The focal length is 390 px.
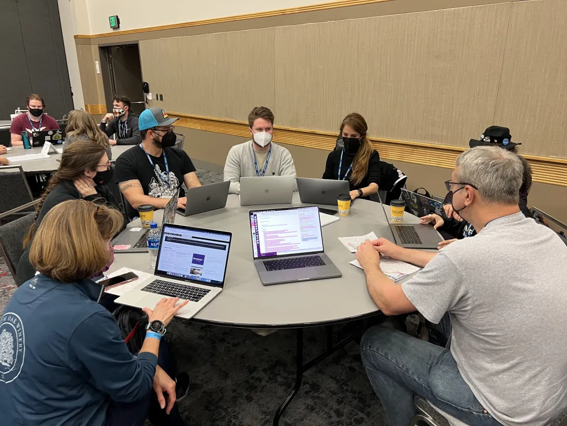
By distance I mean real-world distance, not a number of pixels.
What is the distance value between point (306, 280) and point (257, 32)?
14.6ft

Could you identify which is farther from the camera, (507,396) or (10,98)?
(10,98)

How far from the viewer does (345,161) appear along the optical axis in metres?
3.33

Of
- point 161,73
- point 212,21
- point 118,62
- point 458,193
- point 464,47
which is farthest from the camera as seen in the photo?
point 118,62

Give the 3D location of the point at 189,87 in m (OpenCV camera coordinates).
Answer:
(-1.60, -2.12, 6.64)

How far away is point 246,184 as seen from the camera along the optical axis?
2678mm

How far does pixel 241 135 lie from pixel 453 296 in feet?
16.7

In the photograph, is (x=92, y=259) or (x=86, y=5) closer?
(x=92, y=259)

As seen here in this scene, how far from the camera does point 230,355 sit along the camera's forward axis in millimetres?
2443

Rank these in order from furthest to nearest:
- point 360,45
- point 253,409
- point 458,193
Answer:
point 360,45
point 253,409
point 458,193

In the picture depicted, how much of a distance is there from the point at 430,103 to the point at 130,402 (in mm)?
3701

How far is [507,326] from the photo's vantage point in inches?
49.3

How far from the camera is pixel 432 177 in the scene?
4.07m

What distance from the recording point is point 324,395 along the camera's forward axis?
2125mm

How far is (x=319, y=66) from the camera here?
4723 millimetres

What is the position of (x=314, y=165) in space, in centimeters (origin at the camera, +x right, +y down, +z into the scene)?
(41, -63, 514)

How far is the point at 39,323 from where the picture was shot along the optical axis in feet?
3.76

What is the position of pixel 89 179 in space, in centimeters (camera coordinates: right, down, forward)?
(-114, -20, 229)

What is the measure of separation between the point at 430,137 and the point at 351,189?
4.28 ft

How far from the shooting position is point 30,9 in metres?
8.22

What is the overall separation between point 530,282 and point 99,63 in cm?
933

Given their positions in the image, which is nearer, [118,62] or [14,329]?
[14,329]

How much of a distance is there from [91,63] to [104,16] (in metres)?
1.10
